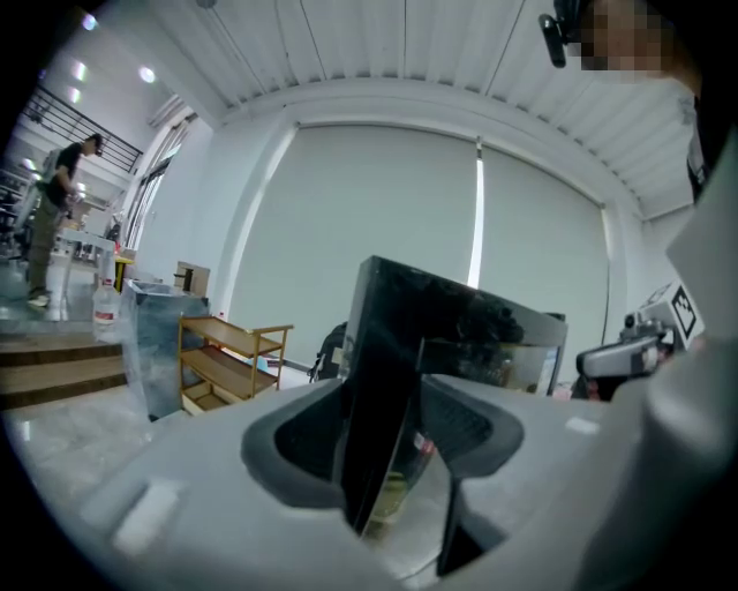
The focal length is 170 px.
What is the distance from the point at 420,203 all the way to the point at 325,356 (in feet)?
3.810

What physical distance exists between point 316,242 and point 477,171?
138.2 centimetres

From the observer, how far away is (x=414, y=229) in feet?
3.651

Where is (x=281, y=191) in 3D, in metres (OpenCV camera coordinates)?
(-0.755, -0.839, 1.208)

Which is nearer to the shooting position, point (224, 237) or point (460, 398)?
point (460, 398)

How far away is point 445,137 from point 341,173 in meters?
0.958

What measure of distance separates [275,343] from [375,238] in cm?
91.0

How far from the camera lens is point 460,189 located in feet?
3.620

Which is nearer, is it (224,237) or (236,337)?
(236,337)

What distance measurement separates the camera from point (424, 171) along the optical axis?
44.50 inches

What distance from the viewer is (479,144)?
1105 millimetres

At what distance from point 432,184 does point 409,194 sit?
0.204 meters

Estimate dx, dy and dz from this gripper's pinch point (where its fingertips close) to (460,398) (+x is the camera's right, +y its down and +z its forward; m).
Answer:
(0.029, -0.008, -0.046)

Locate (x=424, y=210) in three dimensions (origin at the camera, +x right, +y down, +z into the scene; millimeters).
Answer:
(352, -574, 1114)

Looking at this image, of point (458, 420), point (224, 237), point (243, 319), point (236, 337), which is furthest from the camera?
point (243, 319)

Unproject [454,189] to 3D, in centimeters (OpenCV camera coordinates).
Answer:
(59.6, -76.4, 110.6)

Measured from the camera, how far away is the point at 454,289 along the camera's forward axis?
0.288ft

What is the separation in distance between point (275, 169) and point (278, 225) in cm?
60.4

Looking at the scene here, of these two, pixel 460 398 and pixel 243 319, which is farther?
pixel 243 319

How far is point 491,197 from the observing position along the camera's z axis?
107.7 cm

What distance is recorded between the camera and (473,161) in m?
1.108

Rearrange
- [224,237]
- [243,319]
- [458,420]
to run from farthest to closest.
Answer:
1. [243,319]
2. [224,237]
3. [458,420]

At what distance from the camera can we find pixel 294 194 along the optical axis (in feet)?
3.924

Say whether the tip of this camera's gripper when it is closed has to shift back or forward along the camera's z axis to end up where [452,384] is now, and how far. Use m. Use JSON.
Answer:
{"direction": "back", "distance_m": 0.043}

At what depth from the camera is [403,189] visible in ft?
3.720

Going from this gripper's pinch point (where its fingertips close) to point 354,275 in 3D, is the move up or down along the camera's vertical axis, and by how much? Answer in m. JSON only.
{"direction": "up", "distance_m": 0.171}

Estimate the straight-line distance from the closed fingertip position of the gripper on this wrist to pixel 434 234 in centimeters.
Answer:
115.7
